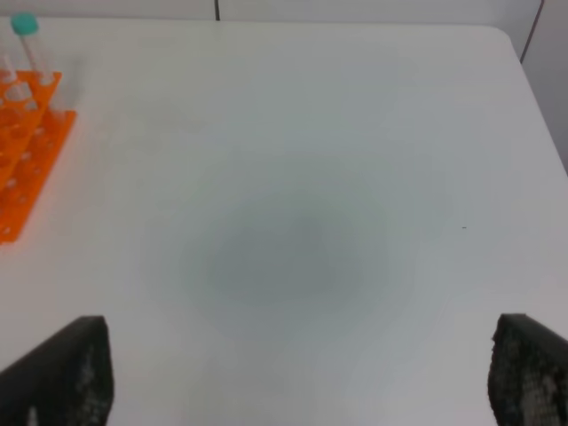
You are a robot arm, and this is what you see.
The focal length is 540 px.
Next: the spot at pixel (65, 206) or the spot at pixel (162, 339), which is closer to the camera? The spot at pixel (162, 339).
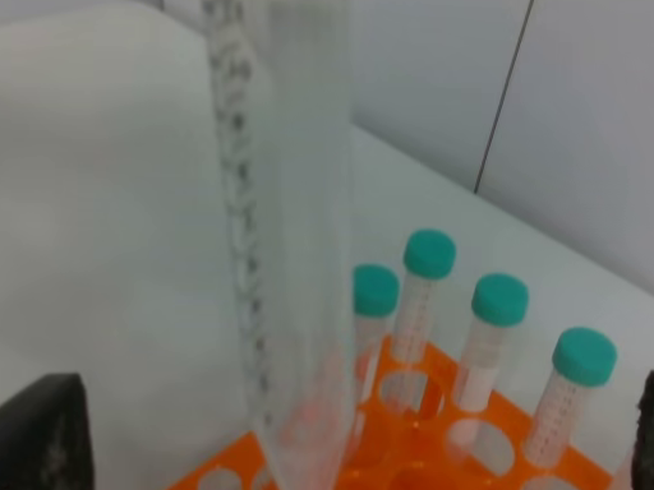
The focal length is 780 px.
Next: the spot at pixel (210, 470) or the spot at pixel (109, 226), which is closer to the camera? The spot at pixel (210, 470).
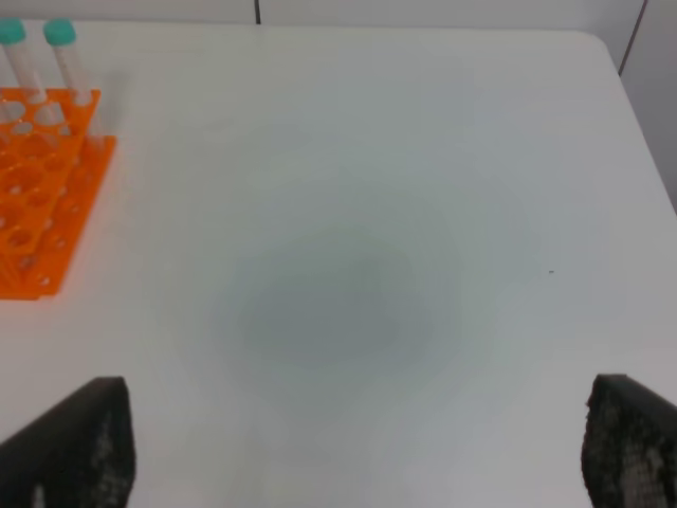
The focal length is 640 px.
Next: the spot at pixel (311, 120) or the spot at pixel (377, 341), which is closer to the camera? The spot at pixel (377, 341).
